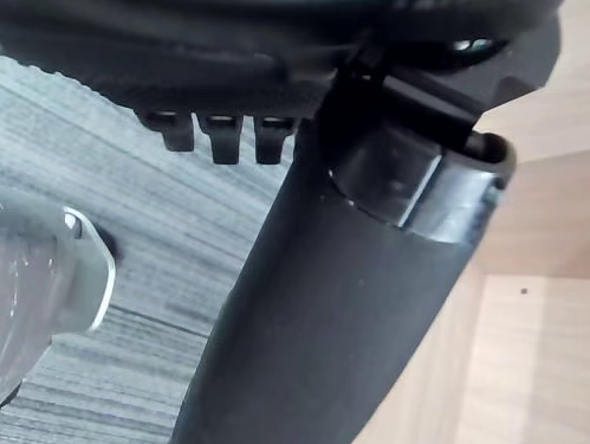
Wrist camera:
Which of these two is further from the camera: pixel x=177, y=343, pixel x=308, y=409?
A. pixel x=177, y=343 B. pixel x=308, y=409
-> A
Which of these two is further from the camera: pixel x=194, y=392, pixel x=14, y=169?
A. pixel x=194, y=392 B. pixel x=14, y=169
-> B
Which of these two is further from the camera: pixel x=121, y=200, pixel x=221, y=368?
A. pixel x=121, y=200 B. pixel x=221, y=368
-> A
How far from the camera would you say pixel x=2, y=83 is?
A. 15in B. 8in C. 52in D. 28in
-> A
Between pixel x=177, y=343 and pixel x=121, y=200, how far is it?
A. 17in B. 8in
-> B
